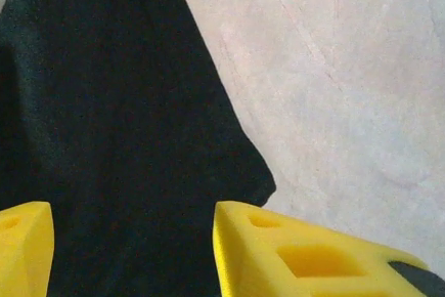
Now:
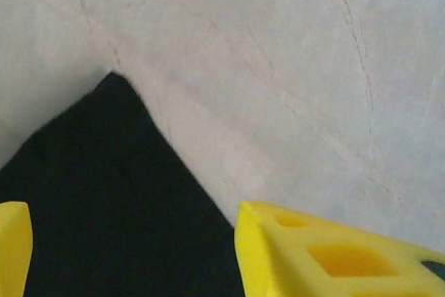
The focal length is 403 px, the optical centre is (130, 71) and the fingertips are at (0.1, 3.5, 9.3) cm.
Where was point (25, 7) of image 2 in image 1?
out of view
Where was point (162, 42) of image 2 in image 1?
out of view
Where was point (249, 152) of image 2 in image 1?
[241, 23]
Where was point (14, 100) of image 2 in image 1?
out of view
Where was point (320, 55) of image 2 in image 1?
out of view
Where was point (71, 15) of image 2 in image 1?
out of view
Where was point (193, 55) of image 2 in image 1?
out of view
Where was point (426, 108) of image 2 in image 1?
[376, 27]
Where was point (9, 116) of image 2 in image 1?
out of view
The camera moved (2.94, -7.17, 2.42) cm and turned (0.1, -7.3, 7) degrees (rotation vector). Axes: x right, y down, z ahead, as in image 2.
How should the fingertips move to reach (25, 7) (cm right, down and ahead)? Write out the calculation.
Match in image 1: out of view, so can't triangulate
Estimated depth ≈ 14.7 cm
Right of the camera = (x − centre x) × depth / focal length = (25 − 130) × 14.7 / 403 = -3.8 cm
Down from the camera = (y − centre y) × depth / focal length = (7 − 71) × 14.7 / 403 = -2.3 cm
Offset = (right, down, depth) − fingertips = (-3.8, -2.3, 14.7) − (0.1, 3.5, 9.3) = (-3.9, -5.8, 5.4) cm
If I closed now, would that point be between the fingertips? no
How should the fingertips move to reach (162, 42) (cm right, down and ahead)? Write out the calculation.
Match in image 1: out of view, so can't triangulate
Estimated depth ≈ 16.5 cm
Right of the camera = (x − centre x) × depth / focal length = (162 − 130) × 16.5 / 403 = 1.3 cm
Down from the camera = (y − centre y) × depth / focal length = (42 − 71) × 16.5 / 403 = -1.2 cm
Offset = (right, down, depth) − fingertips = (1.3, -1.2, 16.5) − (0.1, 3.5, 9.3) = (1.2, -4.7, 7.2) cm
If I closed now, would that point be between the fingertips? no
